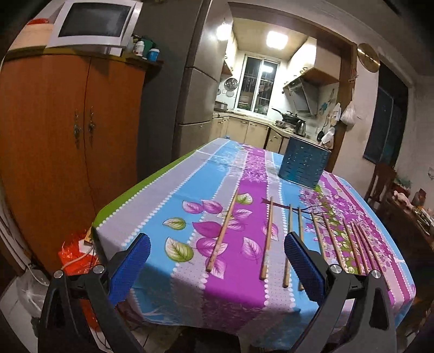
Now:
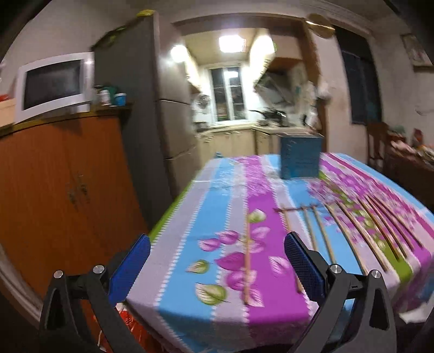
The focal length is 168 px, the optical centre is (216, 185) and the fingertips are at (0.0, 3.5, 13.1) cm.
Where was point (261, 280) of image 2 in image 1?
[229, 254]
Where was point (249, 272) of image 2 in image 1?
[221, 243]
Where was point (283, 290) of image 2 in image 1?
[247, 272]
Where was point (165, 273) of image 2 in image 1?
[142, 220]
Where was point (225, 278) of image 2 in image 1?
[196, 241]
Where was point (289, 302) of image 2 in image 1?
[249, 285]
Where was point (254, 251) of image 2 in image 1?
[232, 227]
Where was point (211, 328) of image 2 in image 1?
[169, 284]
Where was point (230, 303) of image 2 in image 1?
[194, 265]
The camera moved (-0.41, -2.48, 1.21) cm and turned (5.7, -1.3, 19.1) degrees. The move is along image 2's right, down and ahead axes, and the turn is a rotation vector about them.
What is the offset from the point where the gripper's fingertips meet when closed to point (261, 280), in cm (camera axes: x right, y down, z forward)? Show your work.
In image 1: (229, 254)
Lens distortion: too large to triangulate
Estimated depth ~ 20.3 cm
Right of the camera ~ 6.4 cm
Down from the camera ~ 13.4 cm
From the fingertips = (right, down, depth) - fingertips = (6.4, 13.4, 20.3) - (0.0, 3.5, 13.1) = (6.4, 9.9, 7.2) cm
Between the fingers? no
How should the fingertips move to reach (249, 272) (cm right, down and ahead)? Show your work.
In image 1: (221, 243)
Lens distortion: too large to triangulate
Estimated depth ~ 21.9 cm
Right of the camera ~ 4.9 cm
Down from the camera ~ 12.8 cm
From the fingertips = (right, down, depth) - fingertips = (4.9, 12.8, 21.9) - (0.0, 3.5, 13.1) = (4.9, 9.3, 8.8) cm
Between the fingers? no
